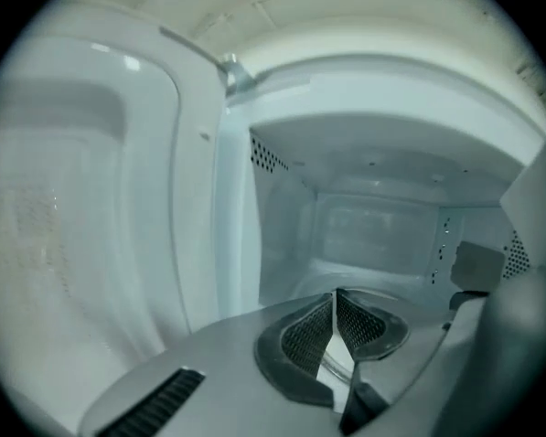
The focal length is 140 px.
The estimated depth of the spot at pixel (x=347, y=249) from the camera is 0.30m.
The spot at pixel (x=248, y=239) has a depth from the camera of 0.09m.
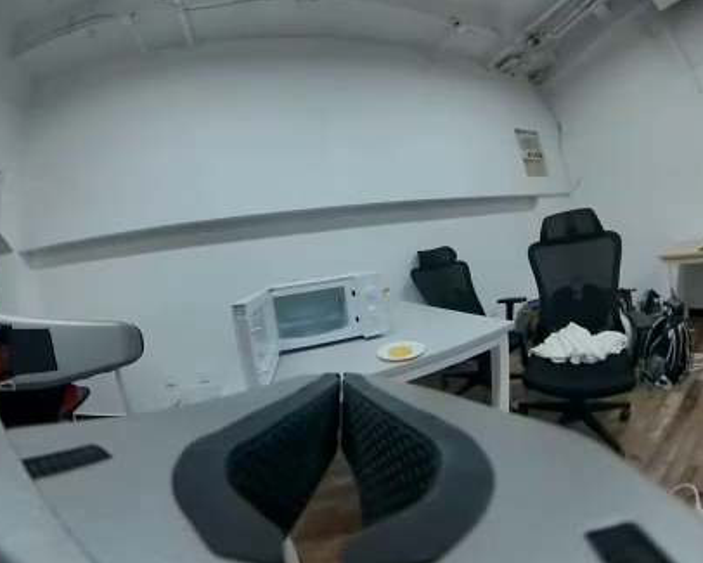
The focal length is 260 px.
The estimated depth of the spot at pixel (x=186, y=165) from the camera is 1.58m.
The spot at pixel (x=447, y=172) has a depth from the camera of 2.18m.
